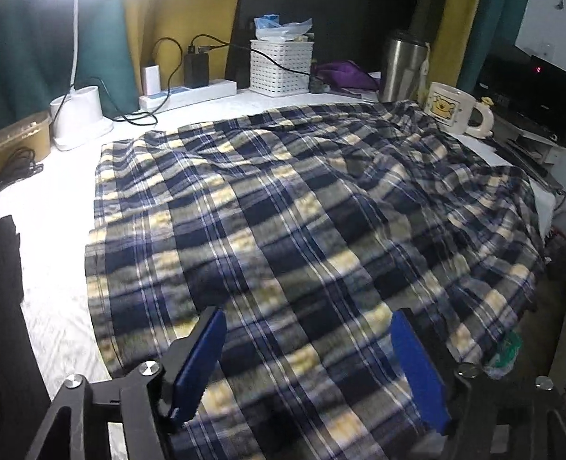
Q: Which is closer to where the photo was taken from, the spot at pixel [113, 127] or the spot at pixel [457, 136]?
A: the spot at pixel [113, 127]
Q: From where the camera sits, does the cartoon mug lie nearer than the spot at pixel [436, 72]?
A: yes
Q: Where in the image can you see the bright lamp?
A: can't see any bright lamp
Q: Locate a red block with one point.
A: no red block in this image
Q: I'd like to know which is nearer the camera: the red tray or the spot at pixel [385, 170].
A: can't see any red tray
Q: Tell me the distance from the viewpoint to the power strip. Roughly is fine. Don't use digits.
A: four hundred fifty-two millimetres
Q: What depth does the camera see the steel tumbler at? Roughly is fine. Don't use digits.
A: four hundred thirty-nine millimetres
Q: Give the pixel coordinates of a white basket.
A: [281, 65]
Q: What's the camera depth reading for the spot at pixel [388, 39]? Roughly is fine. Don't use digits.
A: four hundred twenty-nine millimetres
